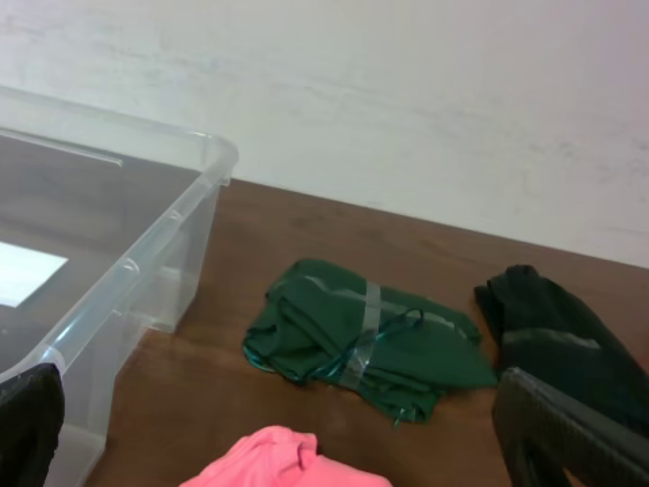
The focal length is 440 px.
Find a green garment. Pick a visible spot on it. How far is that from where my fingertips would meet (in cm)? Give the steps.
Where the fingertips would meet: pixel (276, 402), depth ≈ 9.5 cm
Green garment: pixel (426, 360), depth ≈ 30.8 cm
Forward = object depth - fingertip depth = 30.8 - 9.5 = 21.3 cm
Right of the fingertips ≈ 10.5 cm
Down from the fingertips ≈ 4.9 cm
Total distance = √(forward² + right² + down²) = √(21.3² + 10.5² + 4.9²) = 24.2 cm
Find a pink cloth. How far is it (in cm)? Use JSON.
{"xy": [273, 459], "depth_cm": 23.2}
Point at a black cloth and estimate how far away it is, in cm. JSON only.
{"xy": [556, 340], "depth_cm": 36.7}
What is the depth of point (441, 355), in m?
0.31
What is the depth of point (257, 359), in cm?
32.6
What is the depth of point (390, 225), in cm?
58.8
